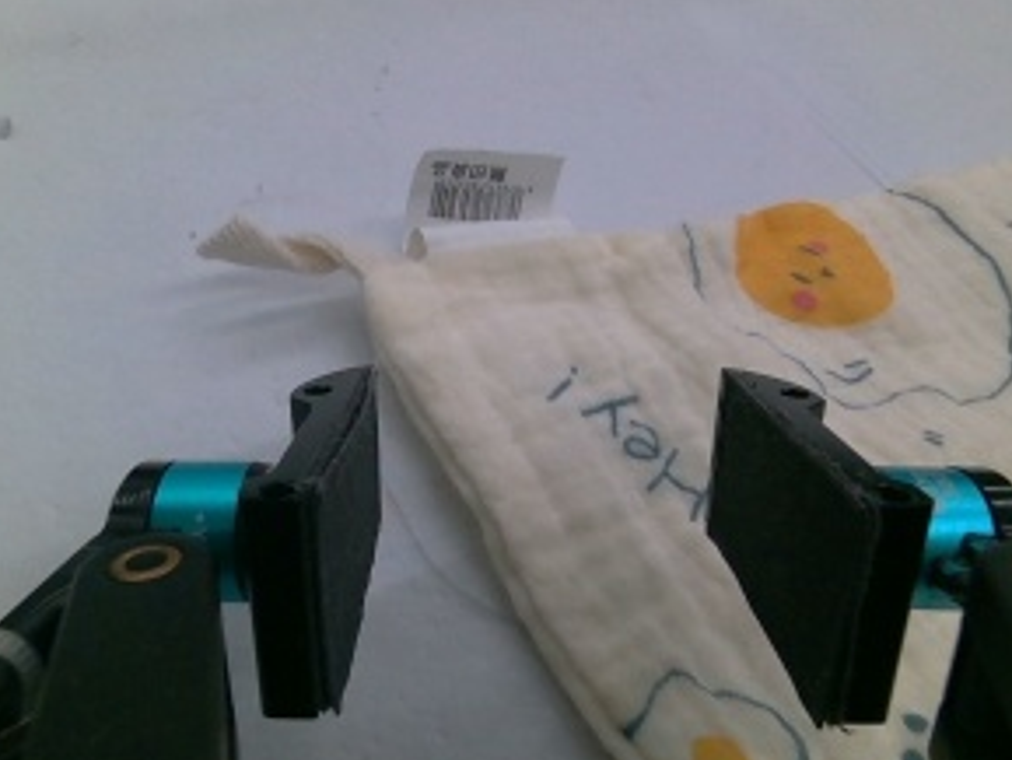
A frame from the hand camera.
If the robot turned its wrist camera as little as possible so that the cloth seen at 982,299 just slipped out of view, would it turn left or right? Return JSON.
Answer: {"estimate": "left"}
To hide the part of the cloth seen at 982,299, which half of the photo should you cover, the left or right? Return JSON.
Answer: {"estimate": "right"}
